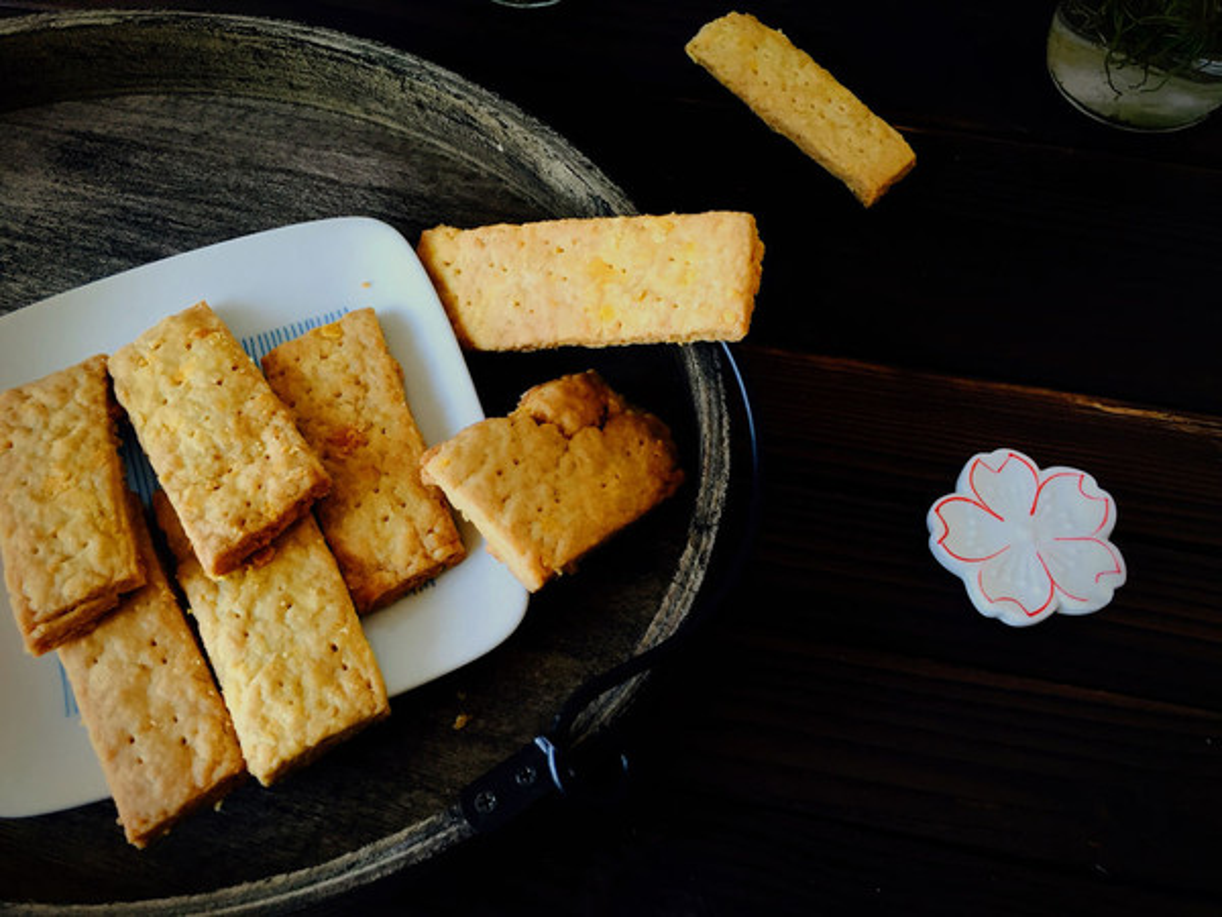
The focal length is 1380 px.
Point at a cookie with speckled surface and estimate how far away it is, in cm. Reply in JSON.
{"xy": [597, 282], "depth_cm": 34.1}
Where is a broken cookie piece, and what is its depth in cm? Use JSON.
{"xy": [557, 473], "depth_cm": 32.7}
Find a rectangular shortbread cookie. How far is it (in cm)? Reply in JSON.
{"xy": [153, 708], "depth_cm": 30.6}
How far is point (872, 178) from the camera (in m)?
0.384
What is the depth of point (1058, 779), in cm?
33.0
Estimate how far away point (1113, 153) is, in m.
0.401
